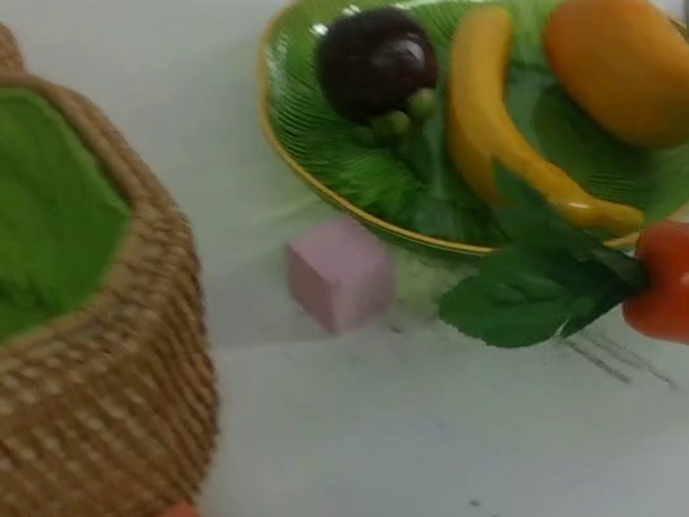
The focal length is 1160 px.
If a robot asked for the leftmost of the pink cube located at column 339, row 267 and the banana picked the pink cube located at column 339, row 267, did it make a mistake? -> no
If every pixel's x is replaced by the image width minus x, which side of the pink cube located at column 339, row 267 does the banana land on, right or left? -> left
